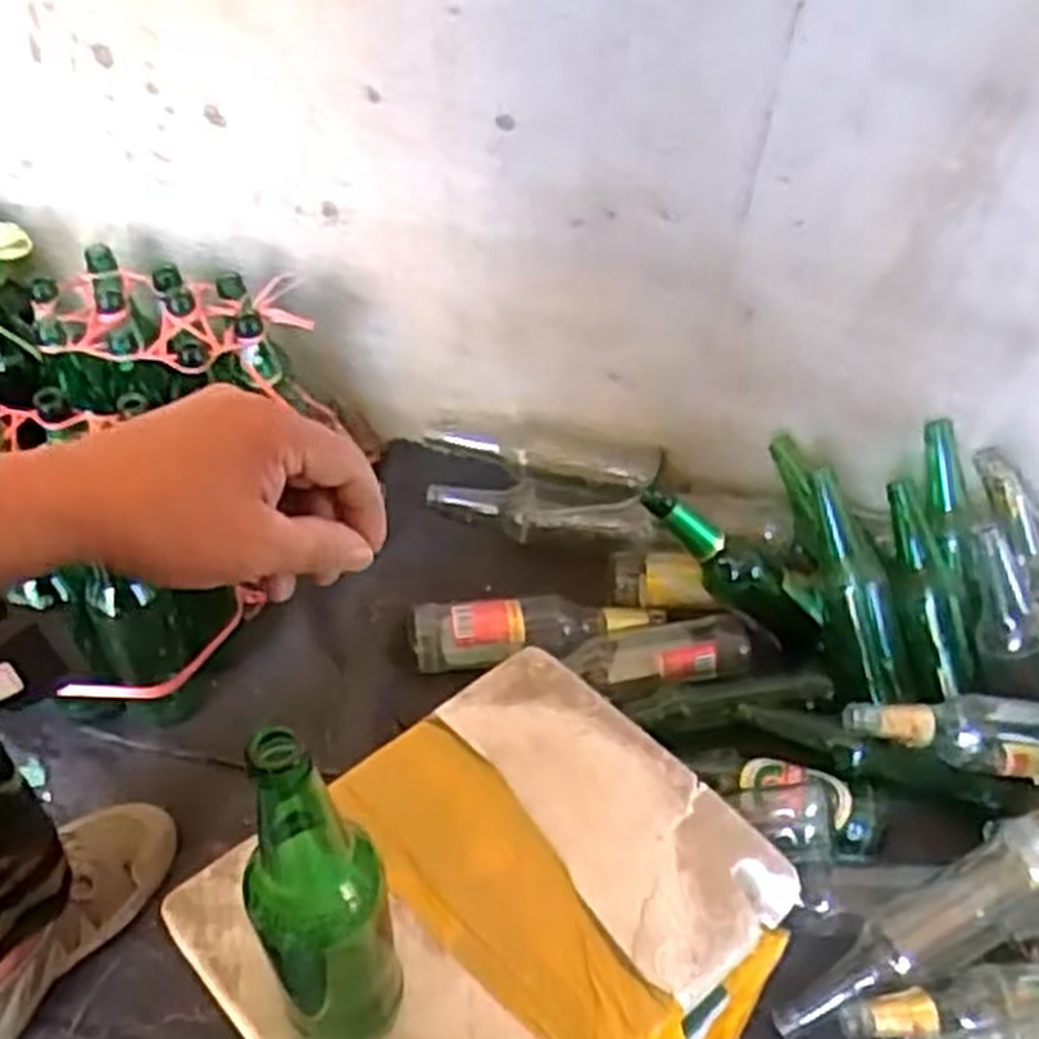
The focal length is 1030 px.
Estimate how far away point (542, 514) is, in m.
1.082
